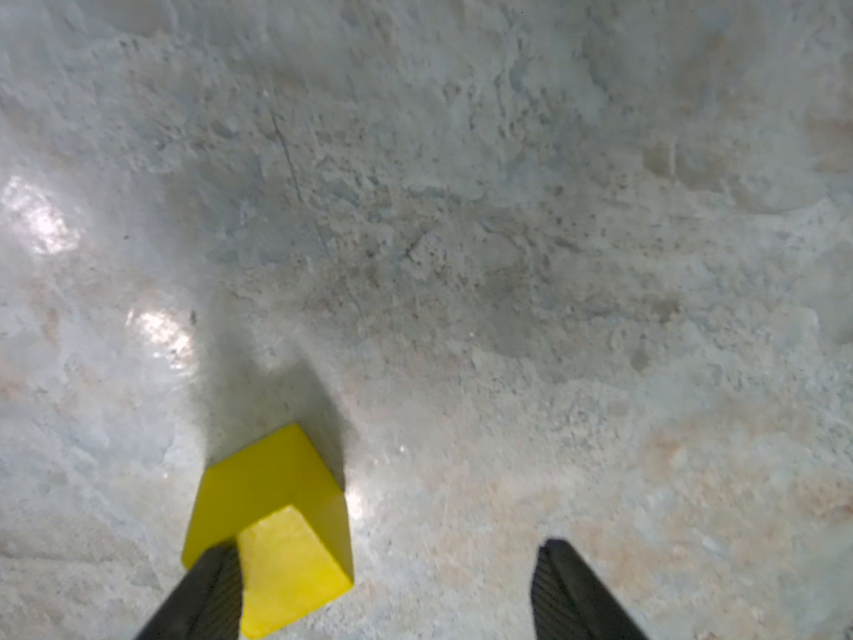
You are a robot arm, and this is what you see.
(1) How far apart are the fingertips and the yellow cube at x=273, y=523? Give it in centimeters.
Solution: 2
